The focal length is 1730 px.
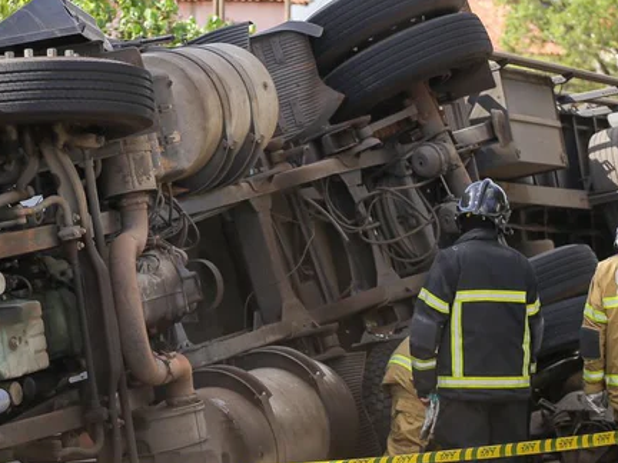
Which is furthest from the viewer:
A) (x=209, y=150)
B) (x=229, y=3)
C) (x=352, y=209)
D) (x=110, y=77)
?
(x=229, y=3)

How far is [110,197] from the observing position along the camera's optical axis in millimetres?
7101

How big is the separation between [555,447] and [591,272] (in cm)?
138

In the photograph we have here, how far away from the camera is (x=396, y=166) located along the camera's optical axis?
9614 mm

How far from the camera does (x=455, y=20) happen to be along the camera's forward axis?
380 inches

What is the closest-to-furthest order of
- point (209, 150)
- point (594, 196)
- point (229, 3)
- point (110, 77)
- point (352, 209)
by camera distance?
point (110, 77) → point (209, 150) → point (352, 209) → point (594, 196) → point (229, 3)

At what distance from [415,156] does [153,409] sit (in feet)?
9.92

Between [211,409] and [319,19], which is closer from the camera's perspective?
[211,409]

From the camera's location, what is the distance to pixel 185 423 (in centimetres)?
708

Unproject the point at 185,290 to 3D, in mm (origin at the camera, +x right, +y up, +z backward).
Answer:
(-537, -258, -7489)

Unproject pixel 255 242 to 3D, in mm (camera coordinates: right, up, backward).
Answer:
(-275, -55, -8863)

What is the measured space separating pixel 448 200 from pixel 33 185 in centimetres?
350

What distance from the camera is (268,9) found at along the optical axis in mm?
51915

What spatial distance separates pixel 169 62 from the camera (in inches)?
311

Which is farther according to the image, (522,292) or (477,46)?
(477,46)

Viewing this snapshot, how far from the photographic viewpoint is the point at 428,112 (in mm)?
9779

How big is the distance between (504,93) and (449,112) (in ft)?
2.22

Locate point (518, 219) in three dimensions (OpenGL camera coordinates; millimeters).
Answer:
(1340, 80, -11198)

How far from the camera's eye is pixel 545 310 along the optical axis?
8466 millimetres

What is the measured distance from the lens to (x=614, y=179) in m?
12.2

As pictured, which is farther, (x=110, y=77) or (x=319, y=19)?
(x=319, y=19)

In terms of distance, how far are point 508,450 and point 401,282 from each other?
7.19ft

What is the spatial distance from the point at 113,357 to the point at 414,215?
308 centimetres
